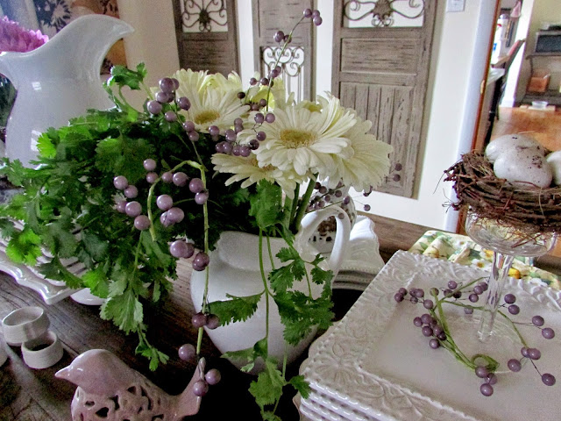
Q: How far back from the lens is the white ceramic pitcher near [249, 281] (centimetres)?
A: 53.7 centimetres
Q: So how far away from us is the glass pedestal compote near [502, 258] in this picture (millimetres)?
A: 549 millimetres
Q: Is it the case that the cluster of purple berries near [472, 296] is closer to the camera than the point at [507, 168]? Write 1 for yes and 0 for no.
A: 0
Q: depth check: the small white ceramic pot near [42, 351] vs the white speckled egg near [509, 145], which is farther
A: the small white ceramic pot
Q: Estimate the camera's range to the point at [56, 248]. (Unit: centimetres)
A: 45.1 centimetres
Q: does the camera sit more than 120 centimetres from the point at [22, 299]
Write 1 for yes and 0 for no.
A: 0
